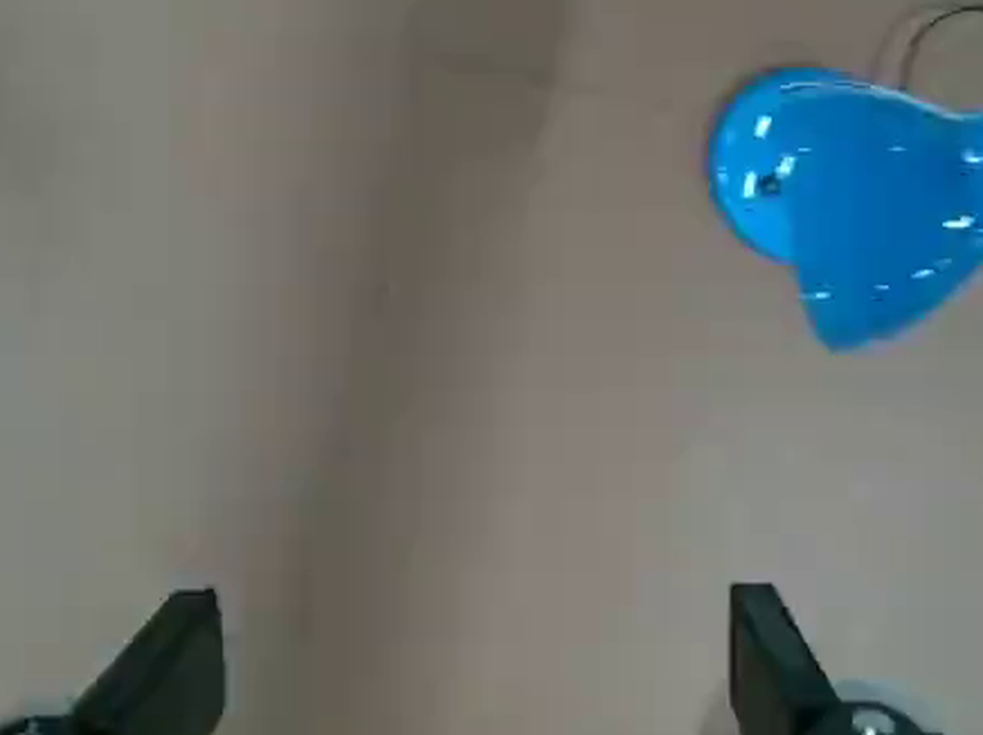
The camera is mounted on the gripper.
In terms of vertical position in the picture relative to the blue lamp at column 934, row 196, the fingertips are further down.
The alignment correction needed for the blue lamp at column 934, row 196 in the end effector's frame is 0.15 meters right and 0.07 meters up.
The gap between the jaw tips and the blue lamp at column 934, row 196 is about 0.23 meters.
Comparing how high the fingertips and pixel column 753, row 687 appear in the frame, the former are higher.
